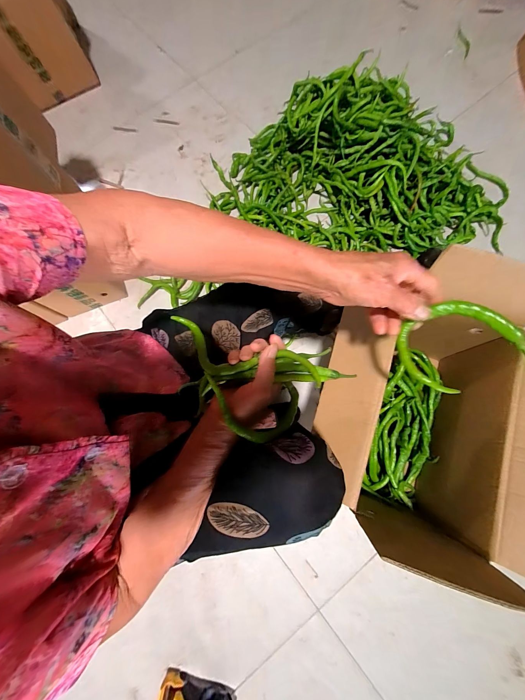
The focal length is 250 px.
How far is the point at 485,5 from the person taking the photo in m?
1.175

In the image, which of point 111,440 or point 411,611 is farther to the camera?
point 411,611

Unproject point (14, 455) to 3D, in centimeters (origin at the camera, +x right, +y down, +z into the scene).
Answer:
(-17.5, 7.7, 18.5)

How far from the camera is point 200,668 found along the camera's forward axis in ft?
2.030

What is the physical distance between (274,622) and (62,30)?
2009 millimetres

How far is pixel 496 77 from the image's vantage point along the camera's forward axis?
1051mm

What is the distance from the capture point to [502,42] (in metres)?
1.087

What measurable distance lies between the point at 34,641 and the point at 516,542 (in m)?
0.521

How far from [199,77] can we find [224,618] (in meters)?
1.858

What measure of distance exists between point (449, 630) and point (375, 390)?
0.713m

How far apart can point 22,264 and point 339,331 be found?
427mm

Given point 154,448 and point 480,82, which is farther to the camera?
point 480,82

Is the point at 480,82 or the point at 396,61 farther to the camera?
the point at 396,61

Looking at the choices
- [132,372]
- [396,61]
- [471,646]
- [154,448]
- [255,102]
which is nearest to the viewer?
[154,448]

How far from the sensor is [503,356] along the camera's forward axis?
0.420 m

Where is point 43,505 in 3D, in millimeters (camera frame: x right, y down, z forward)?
(-176, 129, 207)

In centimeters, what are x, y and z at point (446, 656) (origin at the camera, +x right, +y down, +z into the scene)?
(45.7, 75.9, 55.1)

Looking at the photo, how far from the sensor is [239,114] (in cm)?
106.9

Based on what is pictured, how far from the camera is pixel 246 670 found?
603 millimetres

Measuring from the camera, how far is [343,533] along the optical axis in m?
0.615

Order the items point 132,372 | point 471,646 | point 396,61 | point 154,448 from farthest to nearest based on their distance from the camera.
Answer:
point 396,61
point 471,646
point 132,372
point 154,448

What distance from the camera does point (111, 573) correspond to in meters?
0.262

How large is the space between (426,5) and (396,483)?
1969mm
